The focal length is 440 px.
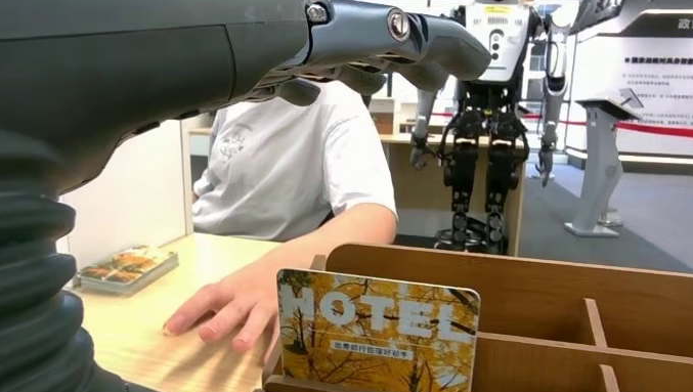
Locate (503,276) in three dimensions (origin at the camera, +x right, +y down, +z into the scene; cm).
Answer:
(5.9, 3.0, 16.2)

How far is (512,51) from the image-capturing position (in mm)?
1974

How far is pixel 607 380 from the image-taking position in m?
0.127

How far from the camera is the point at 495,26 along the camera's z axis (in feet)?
6.413

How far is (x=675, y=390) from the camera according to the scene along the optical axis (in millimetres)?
127

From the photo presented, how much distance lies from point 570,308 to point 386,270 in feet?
0.227

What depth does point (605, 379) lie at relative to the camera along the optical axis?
0.419 ft

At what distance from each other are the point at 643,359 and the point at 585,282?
0.032 meters

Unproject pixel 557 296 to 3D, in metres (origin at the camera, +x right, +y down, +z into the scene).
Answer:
(0.078, 0.037, 0.159)

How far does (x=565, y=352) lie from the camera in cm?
13.4

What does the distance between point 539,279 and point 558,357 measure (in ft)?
0.103

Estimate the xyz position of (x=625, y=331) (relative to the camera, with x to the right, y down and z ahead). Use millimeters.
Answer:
(101, 49, 154)

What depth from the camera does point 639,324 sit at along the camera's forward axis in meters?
0.153

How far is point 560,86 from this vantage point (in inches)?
79.84

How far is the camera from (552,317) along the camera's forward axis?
16.1 cm
